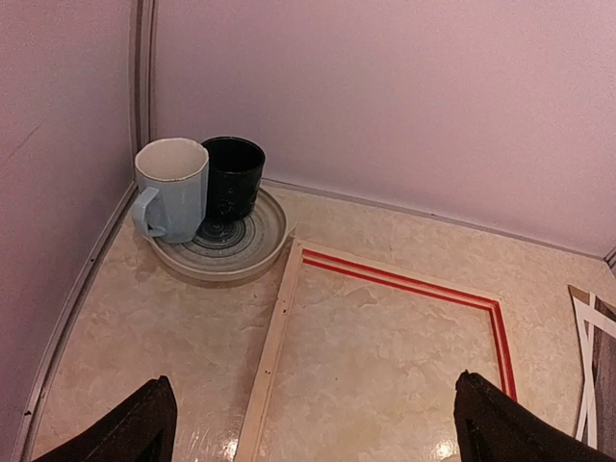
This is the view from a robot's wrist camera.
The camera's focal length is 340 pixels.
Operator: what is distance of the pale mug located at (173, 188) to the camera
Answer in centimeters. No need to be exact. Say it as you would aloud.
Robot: Thirty-two centimetres
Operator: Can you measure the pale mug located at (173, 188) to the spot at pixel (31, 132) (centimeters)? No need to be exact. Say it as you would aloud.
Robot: Sixteen centimetres
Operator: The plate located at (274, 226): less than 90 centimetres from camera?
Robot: Yep
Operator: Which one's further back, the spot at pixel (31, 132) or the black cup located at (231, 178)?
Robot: The black cup located at (231, 178)
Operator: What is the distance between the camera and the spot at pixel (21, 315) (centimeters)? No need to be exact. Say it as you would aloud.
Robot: Twenty-five centimetres
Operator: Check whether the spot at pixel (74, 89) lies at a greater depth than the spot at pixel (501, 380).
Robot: Nope
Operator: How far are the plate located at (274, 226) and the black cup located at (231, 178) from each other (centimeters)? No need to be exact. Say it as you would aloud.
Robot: Ten centimetres
